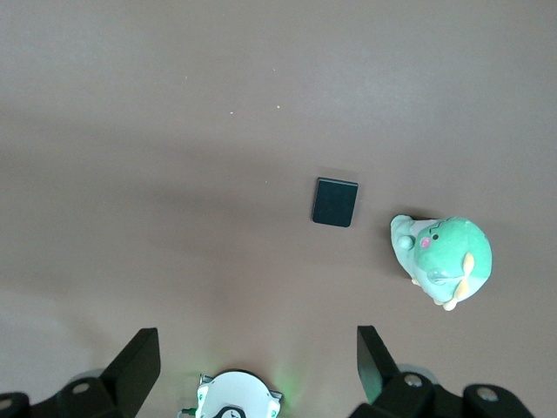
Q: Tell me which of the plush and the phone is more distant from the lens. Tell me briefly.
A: The phone, it's more distant.
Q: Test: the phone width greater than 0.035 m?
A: yes
